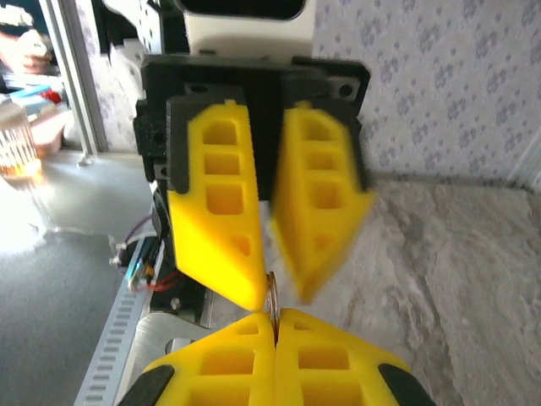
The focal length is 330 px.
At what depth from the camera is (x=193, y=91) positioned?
12.4 cm

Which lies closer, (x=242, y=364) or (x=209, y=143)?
(x=242, y=364)

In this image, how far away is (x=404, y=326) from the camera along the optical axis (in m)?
0.456

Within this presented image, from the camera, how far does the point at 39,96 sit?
81.0cm

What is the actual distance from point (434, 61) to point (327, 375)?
735 millimetres

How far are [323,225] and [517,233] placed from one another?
72.5 centimetres

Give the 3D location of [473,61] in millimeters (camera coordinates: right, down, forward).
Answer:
(403, -283, 651)

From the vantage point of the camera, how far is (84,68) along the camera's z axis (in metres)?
0.628

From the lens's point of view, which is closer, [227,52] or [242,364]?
[242,364]

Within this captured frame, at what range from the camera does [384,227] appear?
2.030 ft

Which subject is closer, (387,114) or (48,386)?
(48,386)

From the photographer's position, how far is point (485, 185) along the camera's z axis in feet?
2.760

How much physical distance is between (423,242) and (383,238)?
7.5 centimetres

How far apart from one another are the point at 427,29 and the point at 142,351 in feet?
2.319

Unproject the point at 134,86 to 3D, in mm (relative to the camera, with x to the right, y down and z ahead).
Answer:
(-176, -150, 422)

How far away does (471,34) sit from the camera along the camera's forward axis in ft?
2.032

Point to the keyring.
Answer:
(272,296)

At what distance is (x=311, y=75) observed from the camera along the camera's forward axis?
0.129 metres
